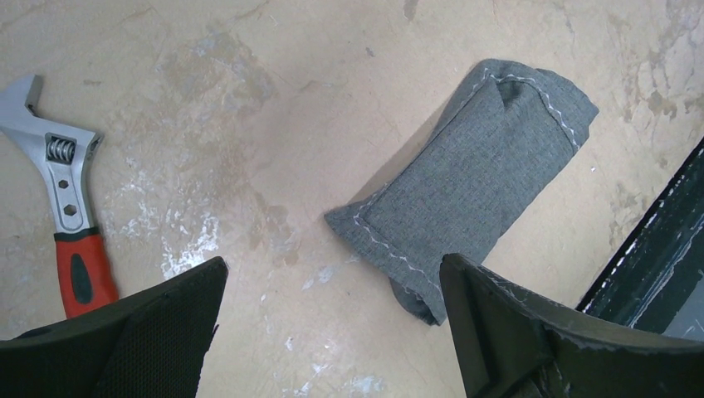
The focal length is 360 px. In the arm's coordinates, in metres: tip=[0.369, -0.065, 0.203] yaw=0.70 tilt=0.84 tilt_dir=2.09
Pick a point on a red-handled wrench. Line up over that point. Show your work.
Red-handled wrench: pixel (60, 145)
Where the gripper would land: (306, 226)
Error right in the picture ≈ -0.191 m
Error up in the picture ≈ 0.065 m
Picture right, in the arm's axes = (cos(yaw), sin(yaw)) = (cos(0.70), sin(0.70)) = (0.765, 0.644)
Picture up, in the arm's axes = (-sin(yaw), cos(yaw)) = (-0.644, 0.765)
Move = error right × picture right + error up × picture up = -0.191 × (0.765, 0.644) + 0.065 × (-0.644, 0.765) = (-0.188, -0.073) m
Goal = tip + move = (0.369, -0.065) + (-0.188, -0.073) = (0.181, -0.138) m
Distance to move = √((-0.188)² + (-0.073)²) = 0.202 m
Lined up to begin with (within 0.02 m)? 0.202 ≥ 0.02, so no
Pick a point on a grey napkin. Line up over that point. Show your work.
Grey napkin: pixel (509, 136)
Where the gripper would land: (306, 226)
Error right in the picture ≈ 0.198 m
Error up in the picture ≈ 0.089 m
Picture right, in the arm's axes = (cos(yaw), sin(yaw)) = (cos(0.70), sin(0.70)) = (0.765, 0.644)
Picture up, in the arm's axes = (-sin(yaw), cos(yaw)) = (-0.644, 0.765)
Move = error right × picture right + error up × picture up = 0.198 × (0.765, 0.644) + 0.089 × (-0.644, 0.765) = (0.094, 0.196) m
Goal = tip + move = (0.369, -0.065) + (0.094, 0.196) = (0.463, 0.131) m
Distance to move = √(0.094² + 0.196²) = 0.217 m
Lined up to begin with (within 0.02 m)? 0.217 ≥ 0.02, so no
